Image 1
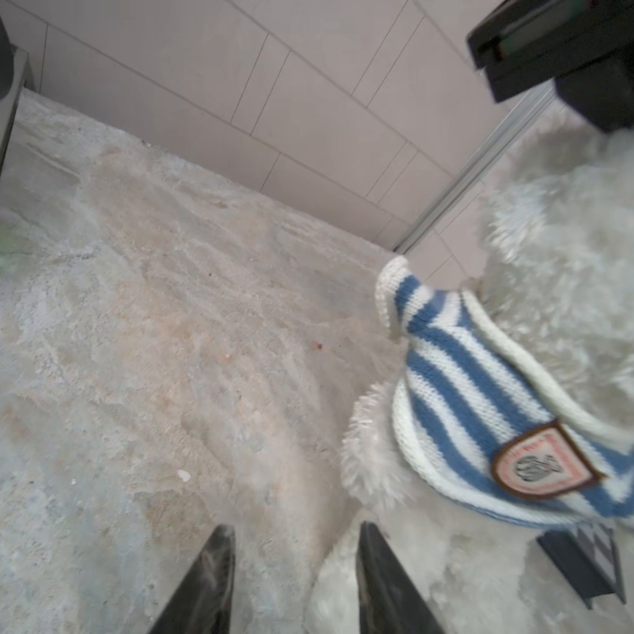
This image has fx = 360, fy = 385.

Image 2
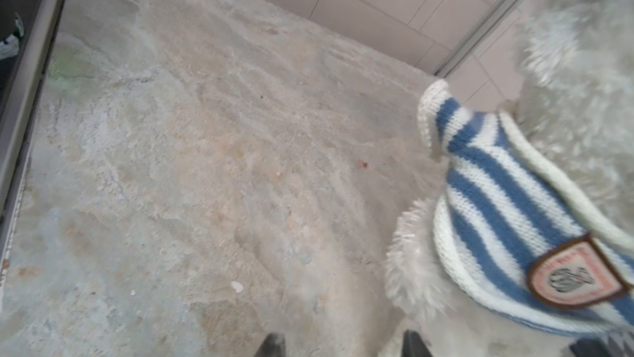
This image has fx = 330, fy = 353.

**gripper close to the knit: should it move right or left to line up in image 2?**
right

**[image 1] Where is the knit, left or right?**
right

